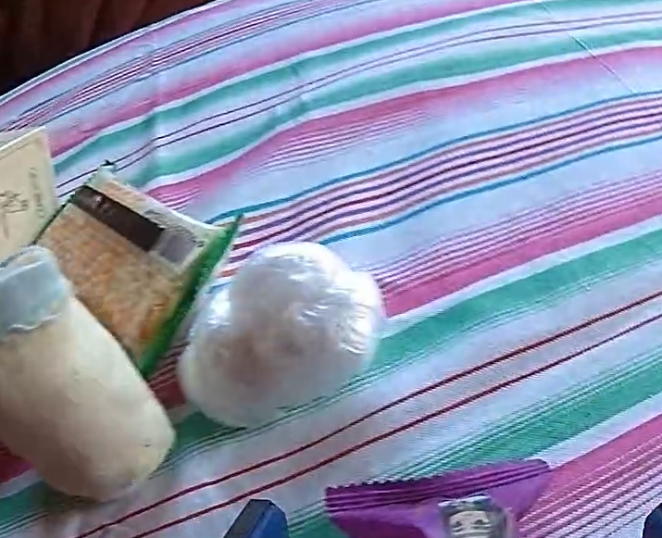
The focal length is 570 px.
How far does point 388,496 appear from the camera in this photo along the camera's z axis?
128 mm

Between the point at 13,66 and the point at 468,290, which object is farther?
the point at 13,66

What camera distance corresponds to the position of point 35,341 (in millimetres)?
129

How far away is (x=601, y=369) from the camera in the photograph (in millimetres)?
158

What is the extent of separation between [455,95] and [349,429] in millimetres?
166

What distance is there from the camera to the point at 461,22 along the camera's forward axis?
29.7cm

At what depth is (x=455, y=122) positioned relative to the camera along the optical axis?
0.24 meters

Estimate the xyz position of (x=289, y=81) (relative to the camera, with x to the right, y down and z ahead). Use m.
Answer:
(-0.025, -0.096, 0.284)

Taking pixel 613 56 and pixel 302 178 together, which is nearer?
pixel 302 178

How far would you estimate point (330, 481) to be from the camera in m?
0.15

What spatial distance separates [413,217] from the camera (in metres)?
0.21

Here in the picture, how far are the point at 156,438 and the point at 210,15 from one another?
0.981ft

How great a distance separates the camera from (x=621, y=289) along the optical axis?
0.17m

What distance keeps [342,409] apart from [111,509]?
0.08 metres

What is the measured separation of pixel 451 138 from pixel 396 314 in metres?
0.09

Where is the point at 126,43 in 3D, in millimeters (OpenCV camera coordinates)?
(-148, -157, 358)

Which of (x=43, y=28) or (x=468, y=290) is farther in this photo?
(x=43, y=28)

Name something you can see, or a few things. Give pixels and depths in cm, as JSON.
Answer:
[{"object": "striped tablecloth", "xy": [654, 226], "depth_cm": 18.9}, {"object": "white wrapped ball", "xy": [281, 332], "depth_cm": 15.1}, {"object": "beige roll", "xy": [66, 383], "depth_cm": 13.4}, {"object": "orange-patterned packet", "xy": [135, 258], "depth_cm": 18.8}]
